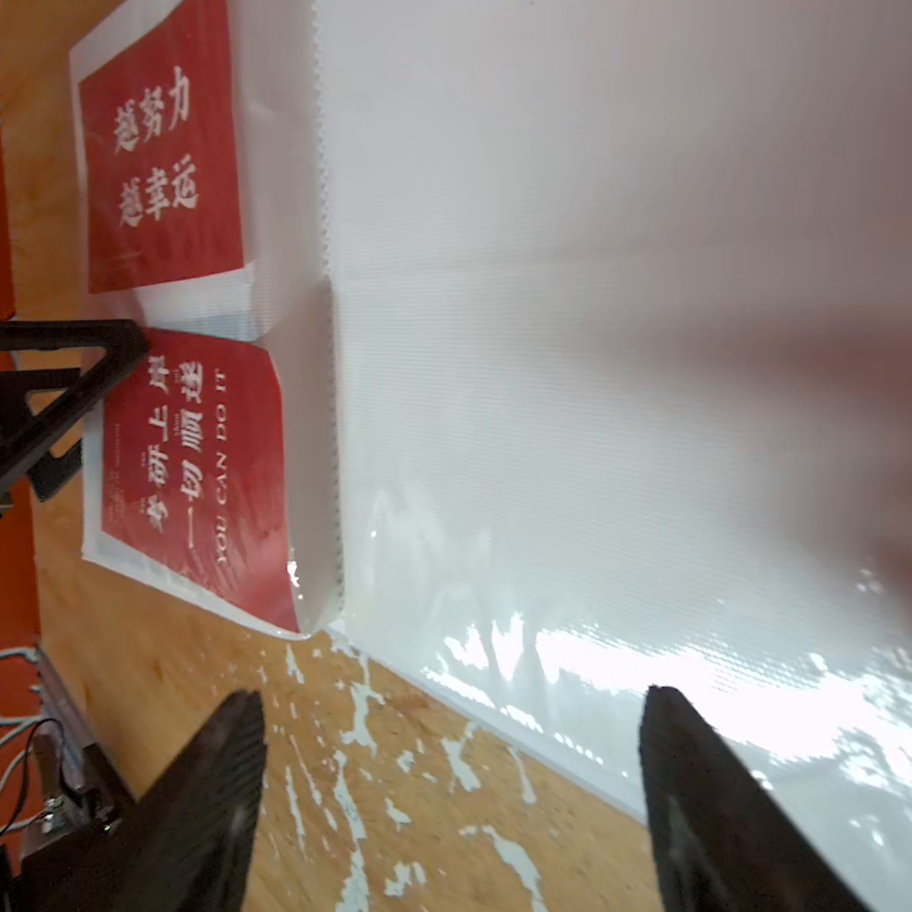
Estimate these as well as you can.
what depth is the red card at 194,418 at
[millimeters] -> 255
Test item: indicate whether the red card at 194,418 is located left or right of the gripper. -> left
